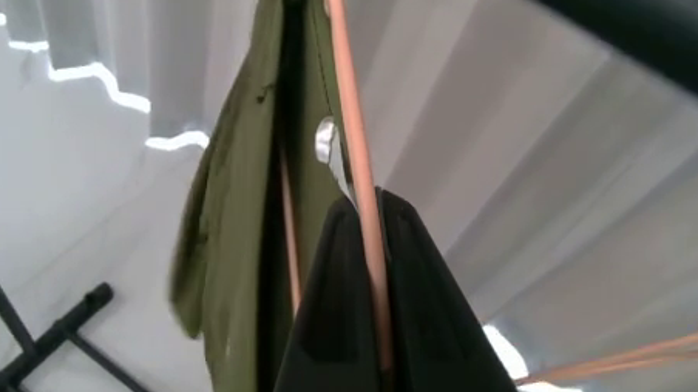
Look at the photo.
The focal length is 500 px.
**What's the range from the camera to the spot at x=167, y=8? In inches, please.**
45.0 inches

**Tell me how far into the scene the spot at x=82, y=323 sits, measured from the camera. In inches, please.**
42.5 inches

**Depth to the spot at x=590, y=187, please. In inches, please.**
35.4 inches

